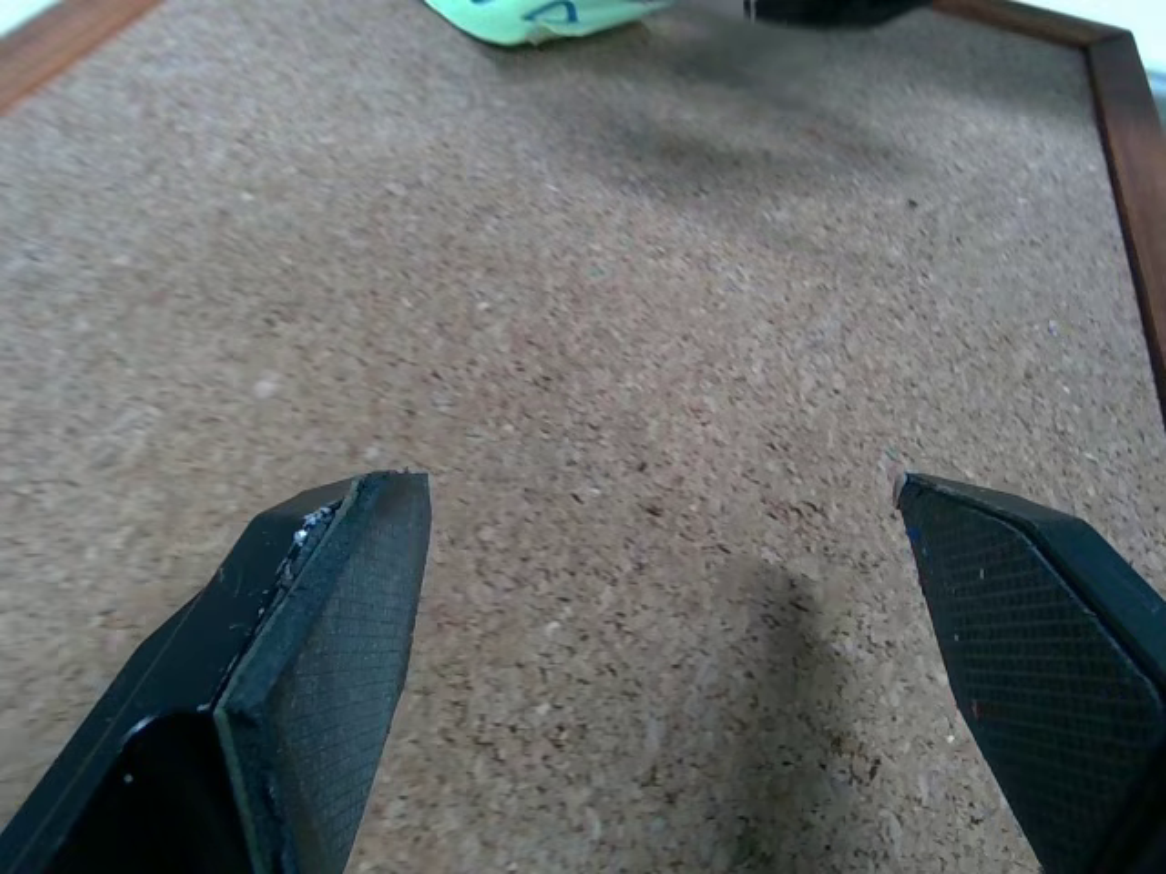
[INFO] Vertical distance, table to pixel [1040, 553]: 2 in
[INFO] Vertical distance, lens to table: 4 in
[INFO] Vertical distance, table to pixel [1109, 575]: 2 in
